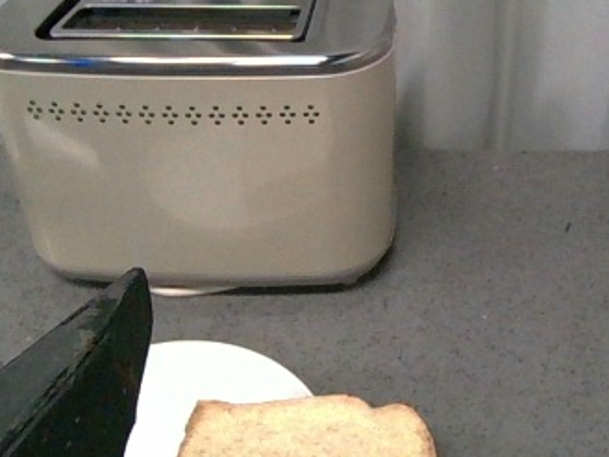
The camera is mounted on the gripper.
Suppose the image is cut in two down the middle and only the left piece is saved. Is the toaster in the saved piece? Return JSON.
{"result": "yes"}
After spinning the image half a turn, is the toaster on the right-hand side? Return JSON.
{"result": "yes"}
